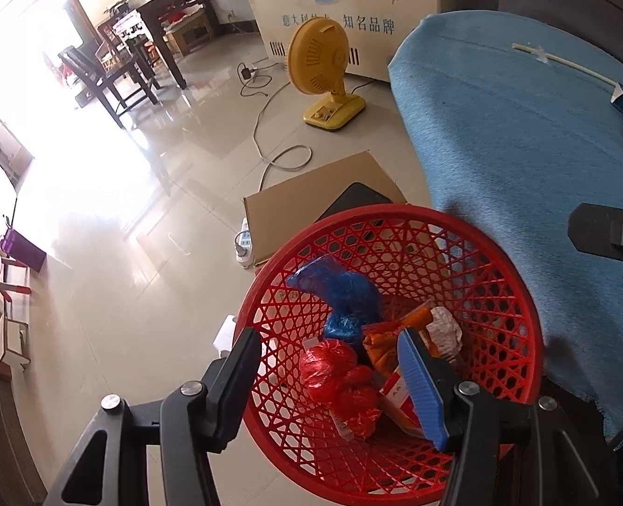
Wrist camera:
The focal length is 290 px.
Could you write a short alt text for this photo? A robot gripper reaches over a red plastic basket holding crumpled bags and wrappers in a tiled room.
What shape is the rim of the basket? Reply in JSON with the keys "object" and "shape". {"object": "basket rim", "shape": "round"}
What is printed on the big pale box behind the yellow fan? It has a line of dark Chinese characters printed across it.
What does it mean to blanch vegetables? Boil briefly, then chill in ice water
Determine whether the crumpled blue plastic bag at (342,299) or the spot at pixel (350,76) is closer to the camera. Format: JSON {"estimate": "crumpled blue plastic bag at (342,299)"}
